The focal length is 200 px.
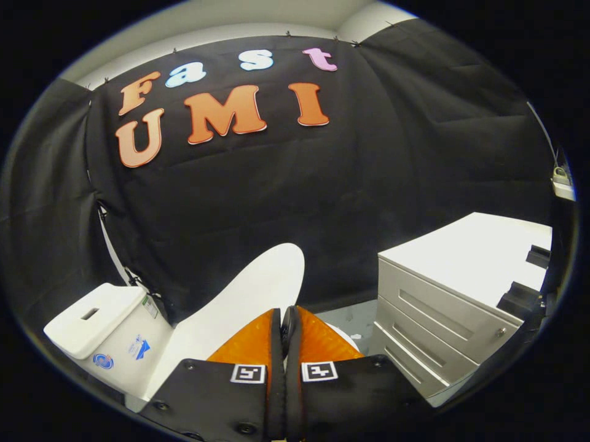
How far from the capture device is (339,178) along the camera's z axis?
40.62 inches

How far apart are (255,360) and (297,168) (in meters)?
0.993

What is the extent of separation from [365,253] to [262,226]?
0.650 meters

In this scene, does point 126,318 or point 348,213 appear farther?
point 348,213

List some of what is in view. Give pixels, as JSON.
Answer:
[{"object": "tank", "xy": [96, 319]}, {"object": "toilet lid", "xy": [248, 294]}]

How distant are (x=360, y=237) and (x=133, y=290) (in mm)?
1124

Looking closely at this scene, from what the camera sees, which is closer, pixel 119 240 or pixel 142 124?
pixel 142 124

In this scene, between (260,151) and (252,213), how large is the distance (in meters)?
0.363

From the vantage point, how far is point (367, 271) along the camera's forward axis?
1.214 metres

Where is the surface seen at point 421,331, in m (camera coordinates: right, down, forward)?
(0.280, 0.269, 0.307)

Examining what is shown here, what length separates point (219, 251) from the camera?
1041 millimetres

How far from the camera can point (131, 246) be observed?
998 mm

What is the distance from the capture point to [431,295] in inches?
11.44

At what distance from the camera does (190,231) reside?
0.991m

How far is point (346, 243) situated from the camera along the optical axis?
113.8 cm

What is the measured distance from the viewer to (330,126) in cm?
95.9

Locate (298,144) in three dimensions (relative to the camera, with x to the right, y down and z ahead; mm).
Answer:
(21, -447, 960)

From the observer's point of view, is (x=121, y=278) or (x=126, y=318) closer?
(x=126, y=318)
